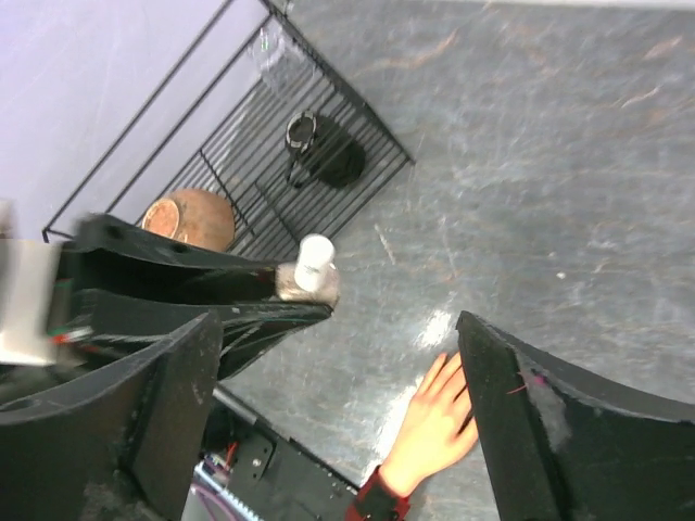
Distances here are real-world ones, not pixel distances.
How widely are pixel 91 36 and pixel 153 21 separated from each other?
10.6 centimetres

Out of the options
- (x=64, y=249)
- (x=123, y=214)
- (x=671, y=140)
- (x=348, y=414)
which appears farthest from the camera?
(x=123, y=214)

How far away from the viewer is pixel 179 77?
74.9cm

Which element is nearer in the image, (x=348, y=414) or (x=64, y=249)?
(x=64, y=249)

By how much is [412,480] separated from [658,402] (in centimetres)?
48.2

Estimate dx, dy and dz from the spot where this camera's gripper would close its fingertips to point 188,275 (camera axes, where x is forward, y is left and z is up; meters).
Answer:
(0.077, 0.082, 0.013)

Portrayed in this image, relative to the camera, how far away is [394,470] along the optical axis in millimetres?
500

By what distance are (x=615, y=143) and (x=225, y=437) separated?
0.66 meters

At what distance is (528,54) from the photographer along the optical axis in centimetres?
57.5

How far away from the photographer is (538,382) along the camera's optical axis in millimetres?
88

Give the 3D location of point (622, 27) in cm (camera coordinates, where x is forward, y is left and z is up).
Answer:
(52.7, -34.8, 29.3)

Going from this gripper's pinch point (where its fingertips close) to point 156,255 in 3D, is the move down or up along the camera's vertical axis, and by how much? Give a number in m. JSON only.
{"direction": "up", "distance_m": 0.024}

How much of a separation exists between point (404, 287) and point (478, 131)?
238mm

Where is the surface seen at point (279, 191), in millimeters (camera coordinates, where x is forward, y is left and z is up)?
(717, 111, 118)

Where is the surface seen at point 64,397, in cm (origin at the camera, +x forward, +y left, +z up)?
(7.8, 5.2, -2.5)

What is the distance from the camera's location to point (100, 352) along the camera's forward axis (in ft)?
0.59

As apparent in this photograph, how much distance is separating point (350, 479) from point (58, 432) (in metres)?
0.57

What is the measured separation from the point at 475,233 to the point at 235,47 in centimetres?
59.8

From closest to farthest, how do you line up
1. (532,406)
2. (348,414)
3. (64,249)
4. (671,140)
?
1. (532,406)
2. (64,249)
3. (671,140)
4. (348,414)

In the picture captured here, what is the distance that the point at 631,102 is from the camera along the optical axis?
50.5cm

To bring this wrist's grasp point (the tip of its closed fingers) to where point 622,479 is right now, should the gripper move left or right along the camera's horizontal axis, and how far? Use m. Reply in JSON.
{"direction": "right", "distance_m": 0.043}

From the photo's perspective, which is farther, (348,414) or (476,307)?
(348,414)

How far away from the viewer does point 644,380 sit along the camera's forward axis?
445 millimetres

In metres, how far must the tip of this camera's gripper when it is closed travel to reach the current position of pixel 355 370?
0.46

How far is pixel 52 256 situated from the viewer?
19.4 cm

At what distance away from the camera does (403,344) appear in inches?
22.48

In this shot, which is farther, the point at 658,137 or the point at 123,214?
the point at 123,214
